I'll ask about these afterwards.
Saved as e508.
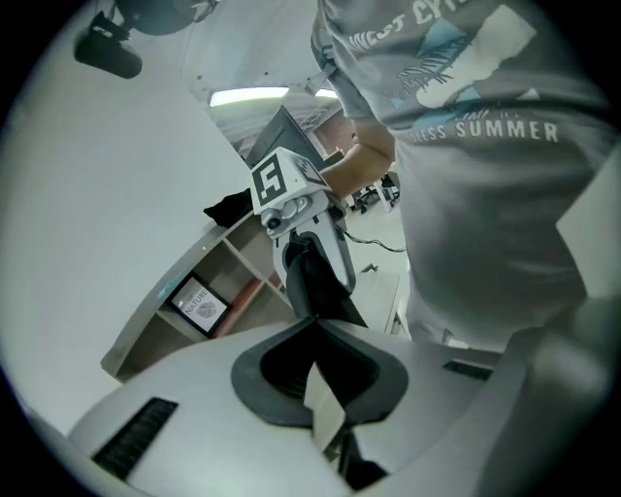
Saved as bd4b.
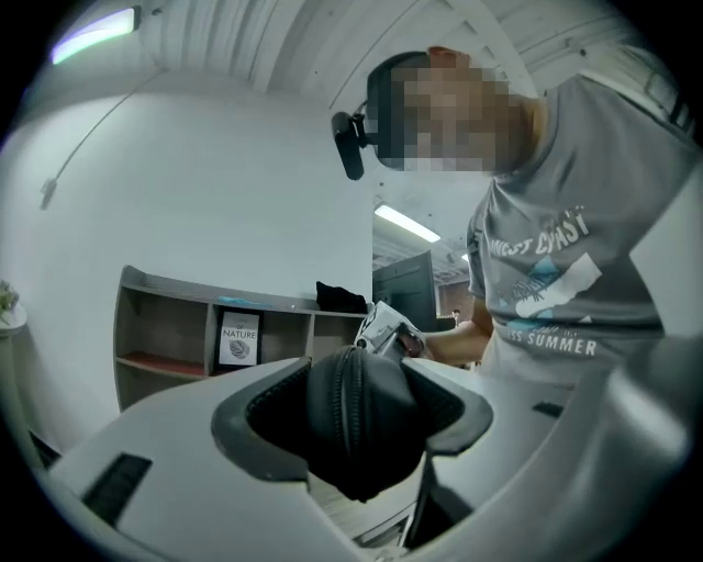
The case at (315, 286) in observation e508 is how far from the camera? 5.6 inches
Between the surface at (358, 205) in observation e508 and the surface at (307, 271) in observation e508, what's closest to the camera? the surface at (307, 271) in observation e508
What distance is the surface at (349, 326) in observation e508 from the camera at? 3.8 inches
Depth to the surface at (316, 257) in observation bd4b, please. 28.2 inches
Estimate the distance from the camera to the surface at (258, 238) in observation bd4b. 23.3 inches
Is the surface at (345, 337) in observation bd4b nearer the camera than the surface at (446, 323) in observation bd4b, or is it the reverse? the surface at (345, 337) in observation bd4b
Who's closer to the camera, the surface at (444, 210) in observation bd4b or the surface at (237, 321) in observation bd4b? the surface at (237, 321) in observation bd4b
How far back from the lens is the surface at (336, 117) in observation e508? 133.6 inches
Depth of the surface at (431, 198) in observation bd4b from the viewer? 80.5 inches
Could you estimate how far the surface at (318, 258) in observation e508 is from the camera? 6.6 inches
